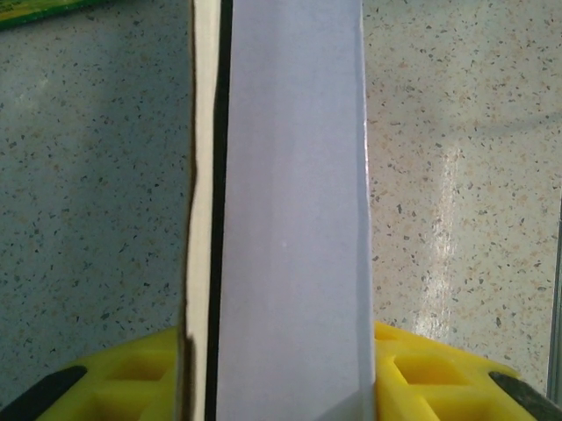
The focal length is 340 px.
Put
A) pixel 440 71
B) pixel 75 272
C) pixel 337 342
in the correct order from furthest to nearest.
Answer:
pixel 440 71 → pixel 75 272 → pixel 337 342

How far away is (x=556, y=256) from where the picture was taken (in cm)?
20.2

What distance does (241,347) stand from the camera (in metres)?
0.060

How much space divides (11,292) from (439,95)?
0.946 ft

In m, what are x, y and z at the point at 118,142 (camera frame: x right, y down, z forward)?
(-0.102, -0.042, 0.214)

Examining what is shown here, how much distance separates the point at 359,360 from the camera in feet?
0.202

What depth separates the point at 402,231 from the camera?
8.05 inches

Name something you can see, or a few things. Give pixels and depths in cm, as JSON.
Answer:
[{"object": "lavender panel", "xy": [290, 220], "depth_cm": 6.3}]

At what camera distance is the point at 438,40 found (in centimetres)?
22.5

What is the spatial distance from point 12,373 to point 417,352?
226mm

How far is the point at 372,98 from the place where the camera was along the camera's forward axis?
21.8cm

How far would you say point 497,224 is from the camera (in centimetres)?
20.5

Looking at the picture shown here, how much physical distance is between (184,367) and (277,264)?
27 millimetres

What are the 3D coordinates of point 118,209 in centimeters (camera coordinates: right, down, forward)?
(-9.8, -0.1, 20.7)

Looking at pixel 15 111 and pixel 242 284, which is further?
pixel 15 111

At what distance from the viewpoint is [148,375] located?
0.237ft

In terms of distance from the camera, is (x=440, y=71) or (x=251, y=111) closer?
(x=251, y=111)

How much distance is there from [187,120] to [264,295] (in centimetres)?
18.0
